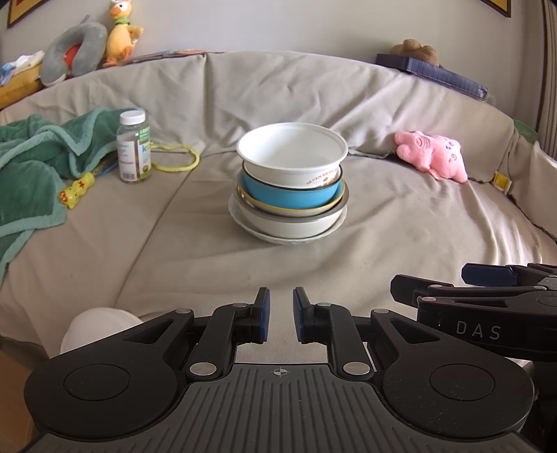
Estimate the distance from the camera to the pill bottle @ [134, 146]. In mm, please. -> 480
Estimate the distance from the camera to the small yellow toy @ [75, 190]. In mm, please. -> 431
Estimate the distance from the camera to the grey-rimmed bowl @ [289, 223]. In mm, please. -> 329
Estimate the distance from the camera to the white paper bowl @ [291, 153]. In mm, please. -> 387
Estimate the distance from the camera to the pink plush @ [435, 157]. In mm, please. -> 629
